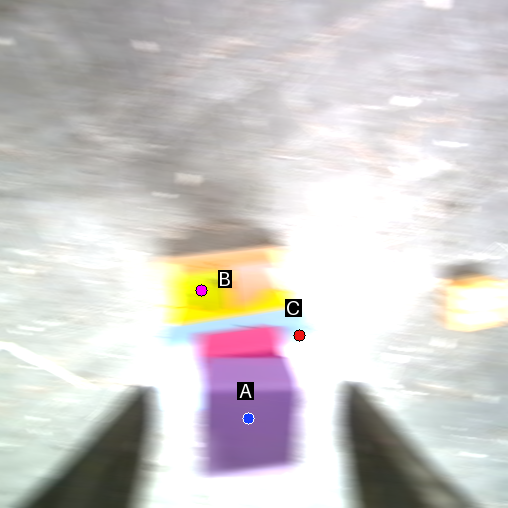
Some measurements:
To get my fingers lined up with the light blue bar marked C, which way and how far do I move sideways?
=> right by 0.8 inches
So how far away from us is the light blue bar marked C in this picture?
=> around 4.4 inches
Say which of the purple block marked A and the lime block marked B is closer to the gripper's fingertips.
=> the purple block
